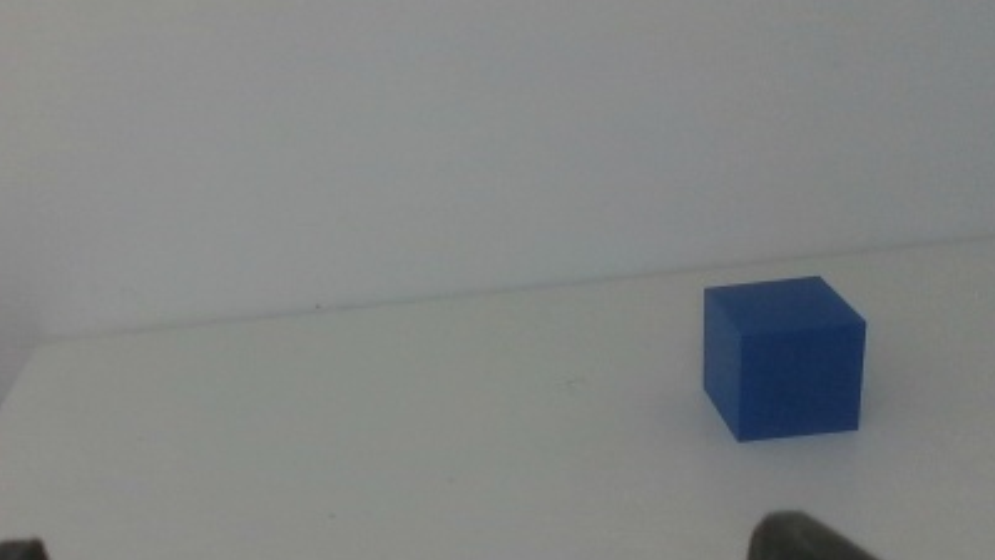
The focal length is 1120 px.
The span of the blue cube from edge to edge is 7 centimetres.
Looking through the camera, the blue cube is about 46 centimetres away.
